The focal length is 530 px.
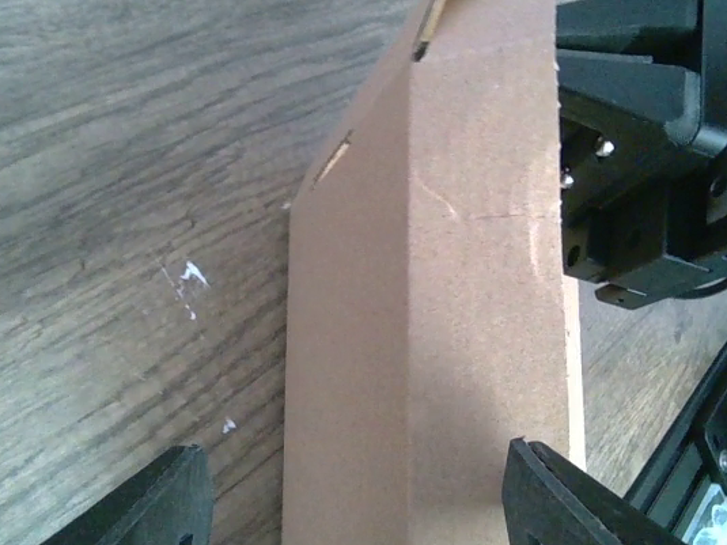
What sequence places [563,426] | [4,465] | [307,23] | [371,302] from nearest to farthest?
[563,426], [371,302], [4,465], [307,23]

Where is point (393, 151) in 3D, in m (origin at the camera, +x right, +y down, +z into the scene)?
(0.007, -0.029, 0.130)

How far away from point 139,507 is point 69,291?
0.148m

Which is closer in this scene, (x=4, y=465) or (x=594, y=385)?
(x=4, y=465)

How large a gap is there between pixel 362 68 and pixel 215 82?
0.081 m

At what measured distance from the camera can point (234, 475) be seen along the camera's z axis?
0.214 m

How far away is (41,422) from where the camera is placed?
181mm

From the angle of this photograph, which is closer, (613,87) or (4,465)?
(613,87)

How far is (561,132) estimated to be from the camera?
169 mm

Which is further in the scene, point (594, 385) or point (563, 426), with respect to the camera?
point (594, 385)

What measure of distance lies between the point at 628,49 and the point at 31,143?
201mm

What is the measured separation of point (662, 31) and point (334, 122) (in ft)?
0.494

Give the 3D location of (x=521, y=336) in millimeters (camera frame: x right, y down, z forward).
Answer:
(32, 13, 109)

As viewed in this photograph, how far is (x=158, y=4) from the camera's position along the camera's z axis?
0.735 feet

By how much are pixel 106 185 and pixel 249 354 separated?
8.8 centimetres

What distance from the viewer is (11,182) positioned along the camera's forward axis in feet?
0.611

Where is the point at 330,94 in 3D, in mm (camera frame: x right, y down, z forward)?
(-16, -88, 264)

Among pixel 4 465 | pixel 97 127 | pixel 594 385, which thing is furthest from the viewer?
pixel 594 385

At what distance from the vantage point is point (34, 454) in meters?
0.179

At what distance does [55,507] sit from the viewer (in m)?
0.180

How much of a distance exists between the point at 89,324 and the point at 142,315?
19mm

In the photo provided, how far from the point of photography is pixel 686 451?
1.267ft

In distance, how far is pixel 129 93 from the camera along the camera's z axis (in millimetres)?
213
